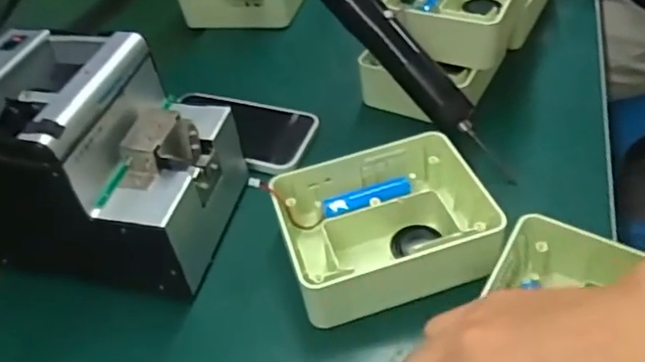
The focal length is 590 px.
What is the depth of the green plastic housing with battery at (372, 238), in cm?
42.1
